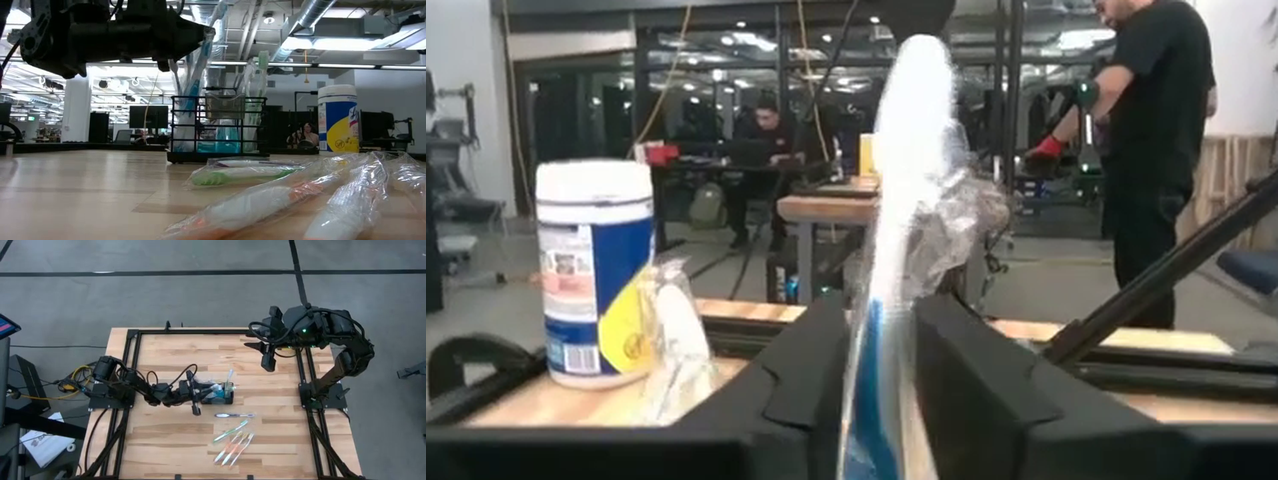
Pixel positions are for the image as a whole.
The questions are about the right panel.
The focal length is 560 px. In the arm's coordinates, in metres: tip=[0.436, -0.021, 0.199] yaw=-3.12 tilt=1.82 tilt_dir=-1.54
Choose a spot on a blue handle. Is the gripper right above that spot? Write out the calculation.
Blue handle: pixel (901, 241)
Spot straight below the gripper: (882, 310)
Gap right in the picture ≈ 0.003 m
Gap up in the picture ≈ -0.003 m
Picture right, in the arm's axes = (cos(yaw), sin(yaw)) = (cos(-3.12), sin(-3.12)) = (-1.000, -0.022)
Picture up, in the arm's axes = (-sin(yaw), cos(yaw)) = (0.022, -1.000)
Move = gap right · picture right + gap up · picture up = 0.003 · (-1.000, -0.022) + (-0.003) · (0.022, -1.000) = (-0.003, 0.003) m
Target = tip + move = (0.436, -0.021) + (-0.003, 0.003) = (0.433, -0.018) m
Distance to move = √((-0.003)² + 0.003²) = 0.004 m
Lined up (within 0.02 m)? 0.004 < 0.02, so yes
